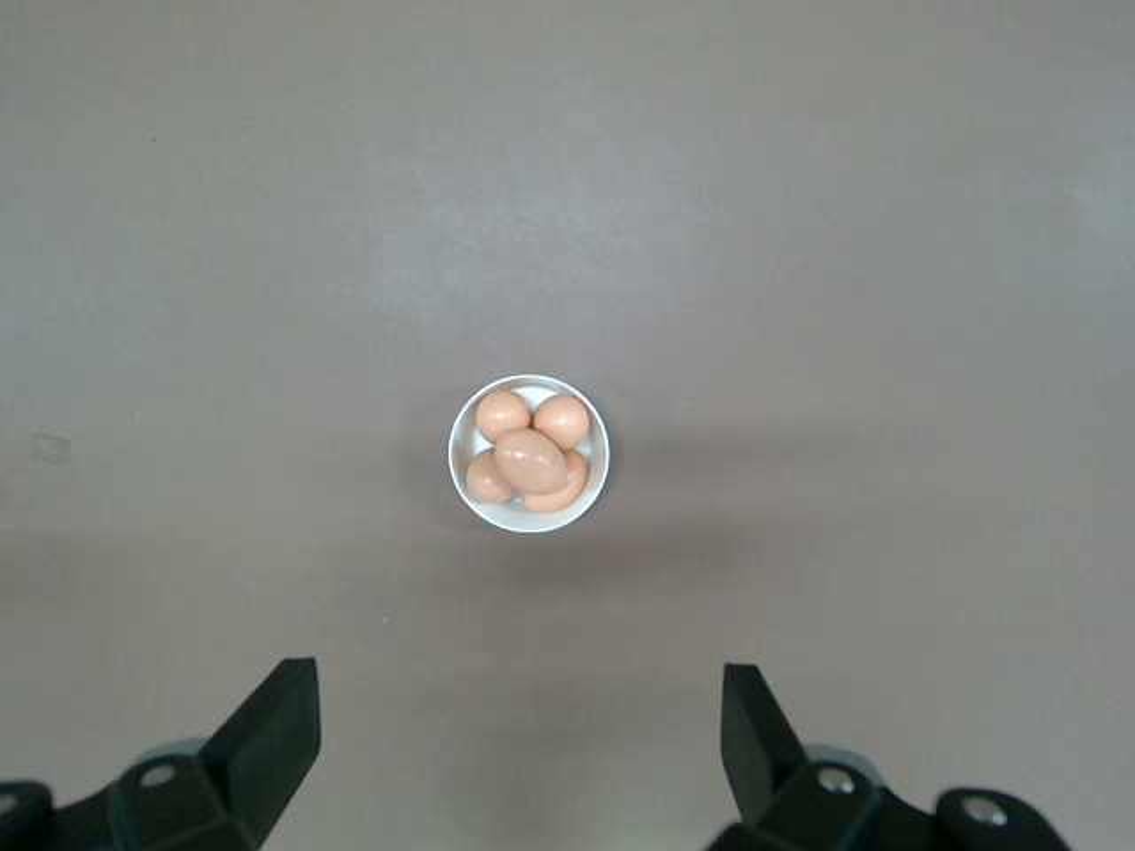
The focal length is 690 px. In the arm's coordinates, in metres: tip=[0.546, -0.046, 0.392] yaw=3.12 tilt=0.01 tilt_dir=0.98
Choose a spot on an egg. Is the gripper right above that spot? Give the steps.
Egg: at (529, 460)
Spot straight below the gripper: (553, 457)
Offset right in the picture ≈ -0.017 m
Offset up in the picture ≈ 0.000 m
Picture right, in the arm's axes = (cos(yaw), sin(yaw)) = (cos(3.12), sin(3.12)) = (-1.000, 0.022)
Picture up, in the arm's axes = (-sin(yaw), cos(yaw)) = (-0.022, -1.000)
Move = offset right · picture right + offset up · picture up = -0.017 · (-1.000, 0.022) + 0.000 · (-0.022, -1.000) = (0.017, 0.000) m
Target = tip + move = (0.546, -0.046) + (0.017, 0.000) = (0.563, -0.046) m
Length of the move = √(0.017² + 0.000²) = 0.017 m
Lined up (within 0.02 m)? 0.017 < 0.02, so yes
